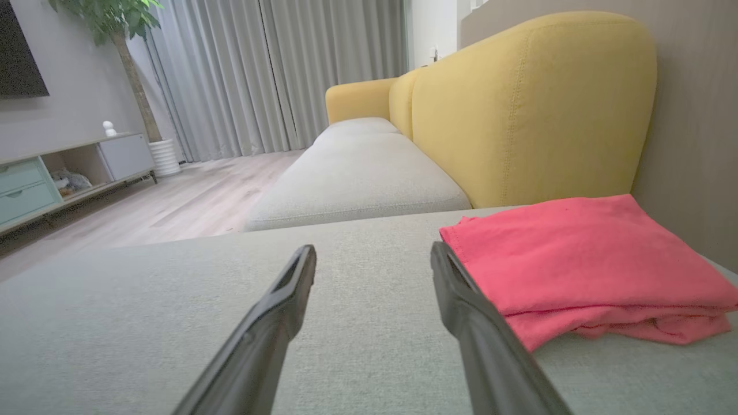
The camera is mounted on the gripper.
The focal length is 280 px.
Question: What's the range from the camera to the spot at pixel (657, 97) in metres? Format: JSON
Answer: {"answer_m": 0.51}

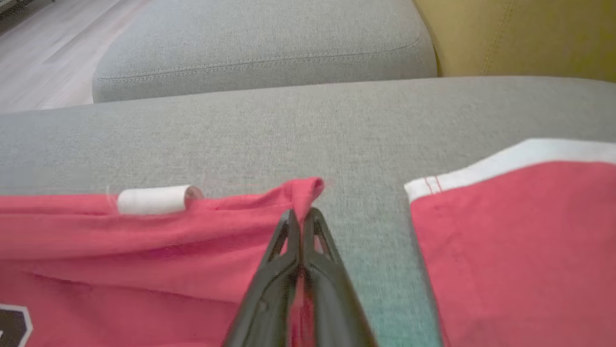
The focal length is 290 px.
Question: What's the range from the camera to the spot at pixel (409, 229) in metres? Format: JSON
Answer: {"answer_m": 0.16}

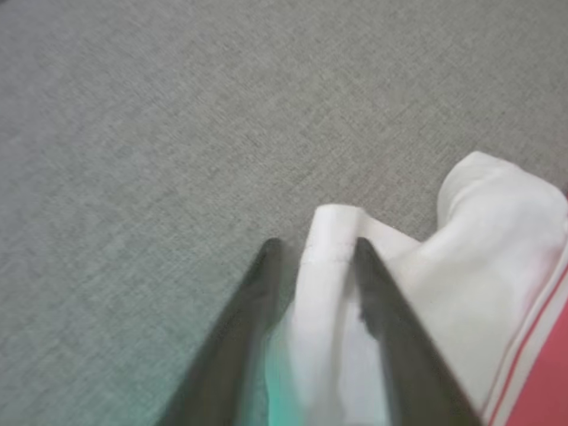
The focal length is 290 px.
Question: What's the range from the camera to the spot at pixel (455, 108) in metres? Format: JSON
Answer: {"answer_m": 0.13}

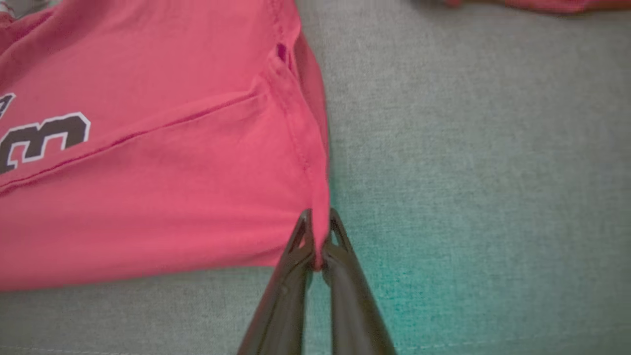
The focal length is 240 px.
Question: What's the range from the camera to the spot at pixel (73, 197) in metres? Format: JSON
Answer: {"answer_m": 0.13}

